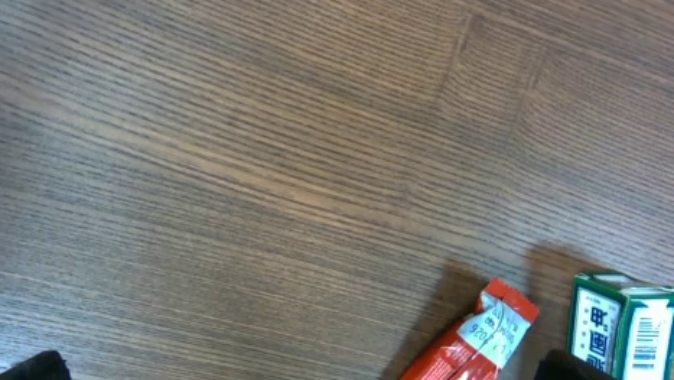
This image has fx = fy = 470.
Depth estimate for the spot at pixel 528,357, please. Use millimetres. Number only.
220
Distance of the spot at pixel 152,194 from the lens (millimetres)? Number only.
176
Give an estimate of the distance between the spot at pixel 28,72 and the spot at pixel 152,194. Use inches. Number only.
2.4
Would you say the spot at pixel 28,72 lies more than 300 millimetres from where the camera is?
Nope.
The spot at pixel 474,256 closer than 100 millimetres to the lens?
Nope.
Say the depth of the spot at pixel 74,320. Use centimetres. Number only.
17.4
